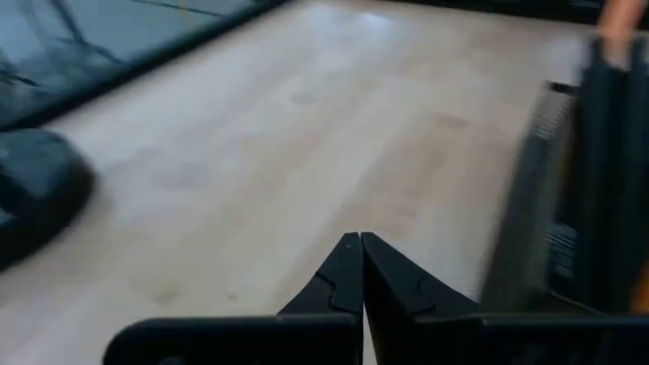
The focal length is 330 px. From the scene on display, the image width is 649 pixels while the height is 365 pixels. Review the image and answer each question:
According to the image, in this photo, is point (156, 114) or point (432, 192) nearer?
point (432, 192)

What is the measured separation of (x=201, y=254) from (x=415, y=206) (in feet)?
0.47

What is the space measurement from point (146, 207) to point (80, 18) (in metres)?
3.13

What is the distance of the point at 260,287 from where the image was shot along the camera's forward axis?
0.19 m

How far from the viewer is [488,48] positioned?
0.40 meters

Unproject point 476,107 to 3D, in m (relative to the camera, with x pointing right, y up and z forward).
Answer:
(0.139, 0.073, 0.305)

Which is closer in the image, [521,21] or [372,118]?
[372,118]

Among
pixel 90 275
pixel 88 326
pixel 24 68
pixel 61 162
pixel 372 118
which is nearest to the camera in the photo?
pixel 88 326

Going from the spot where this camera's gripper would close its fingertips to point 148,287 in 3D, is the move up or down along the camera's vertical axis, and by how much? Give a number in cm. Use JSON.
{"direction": "down", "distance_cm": 4.0}

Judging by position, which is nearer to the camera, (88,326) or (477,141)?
(88,326)

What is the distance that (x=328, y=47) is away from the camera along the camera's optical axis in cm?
42.2

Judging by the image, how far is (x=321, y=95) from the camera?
335mm

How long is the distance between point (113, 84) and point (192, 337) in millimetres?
430

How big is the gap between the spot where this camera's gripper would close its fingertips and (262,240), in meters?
0.11

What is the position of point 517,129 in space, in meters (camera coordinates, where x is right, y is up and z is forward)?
(0.163, 0.049, 0.279)

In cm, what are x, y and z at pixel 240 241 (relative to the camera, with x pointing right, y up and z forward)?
(-5.5, -3.5, 21.0)

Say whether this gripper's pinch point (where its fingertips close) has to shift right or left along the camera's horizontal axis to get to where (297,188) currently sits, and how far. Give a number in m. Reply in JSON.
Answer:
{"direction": "left", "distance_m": 0.032}

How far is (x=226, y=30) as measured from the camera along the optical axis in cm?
47.4

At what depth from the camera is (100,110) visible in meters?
0.34

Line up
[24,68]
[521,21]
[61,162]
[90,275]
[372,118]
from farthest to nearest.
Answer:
1. [24,68]
2. [521,21]
3. [372,118]
4. [61,162]
5. [90,275]

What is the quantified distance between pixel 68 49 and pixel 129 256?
107.11 inches

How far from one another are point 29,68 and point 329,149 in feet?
8.63

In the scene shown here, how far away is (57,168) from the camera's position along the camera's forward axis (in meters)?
0.23

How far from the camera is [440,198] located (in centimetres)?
22.7

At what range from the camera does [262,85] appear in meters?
0.36

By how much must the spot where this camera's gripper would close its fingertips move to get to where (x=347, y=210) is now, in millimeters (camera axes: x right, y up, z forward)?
(4, 3, 115)

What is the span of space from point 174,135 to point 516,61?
373mm
